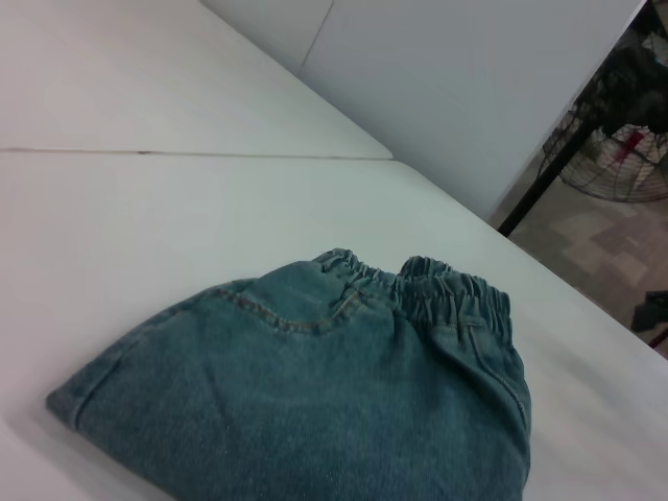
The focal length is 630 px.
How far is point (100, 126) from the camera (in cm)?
51.5
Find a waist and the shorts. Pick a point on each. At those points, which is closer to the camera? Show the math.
Waist: pixel (445, 296), depth: about 40.4 cm
Shorts: pixel (314, 408), depth: about 30.1 cm
Depths: 30.1 < 40.4
Closer to the camera: shorts
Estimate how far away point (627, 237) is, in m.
4.777
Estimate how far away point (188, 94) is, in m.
0.685
